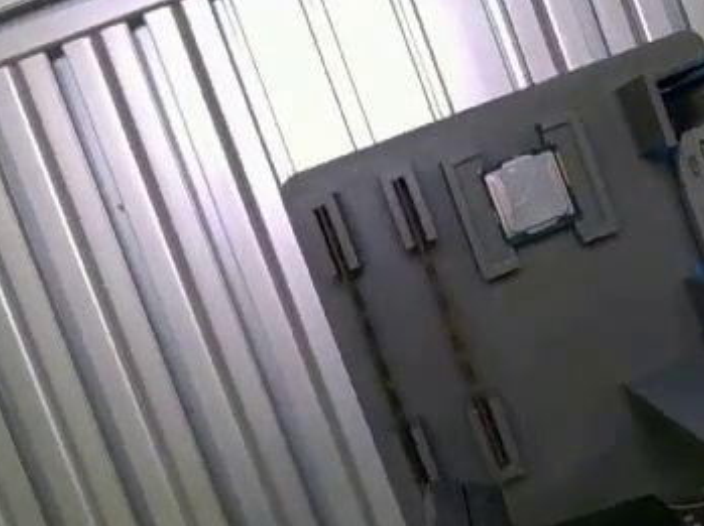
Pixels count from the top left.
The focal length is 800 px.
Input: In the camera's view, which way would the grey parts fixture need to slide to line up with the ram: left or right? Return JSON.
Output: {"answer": "left"}
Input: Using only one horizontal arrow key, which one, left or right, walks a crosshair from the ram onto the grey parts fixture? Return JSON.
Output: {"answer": "right"}
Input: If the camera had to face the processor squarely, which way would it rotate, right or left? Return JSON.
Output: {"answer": "right"}
